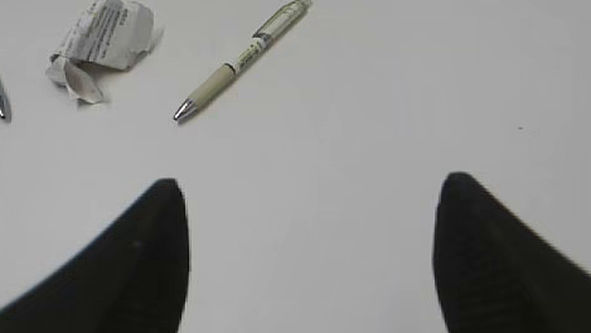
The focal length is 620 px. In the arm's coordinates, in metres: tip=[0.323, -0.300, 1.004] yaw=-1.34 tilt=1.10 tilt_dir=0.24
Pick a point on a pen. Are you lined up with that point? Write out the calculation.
Pen: at (245, 59)
Where the gripper would land if lowered straight down: below the picture
Gap right in the picture ≈ -0.046 m
Gap up in the picture ≈ 0.234 m
Picture right, in the arm's axes = (cos(yaw), sin(yaw)) = (cos(-1.34), sin(-1.34)) = (0.229, -0.973)
Picture up, in the arm's axes = (-sin(yaw), cos(yaw)) = (0.973, 0.229)
Move = gap right × picture right + gap up × picture up = -0.046 × (0.229, -0.973) + 0.234 × (0.973, 0.229) = (0.217, 0.098) m
Goal = tip + move = (0.323, -0.300) + (0.217, 0.098) = (0.540, -0.202) m
Length of the move = √(0.217² + 0.098²) = 0.238 m
Lined up (within 0.02 m)? 0.238 ≥ 0.02, so no
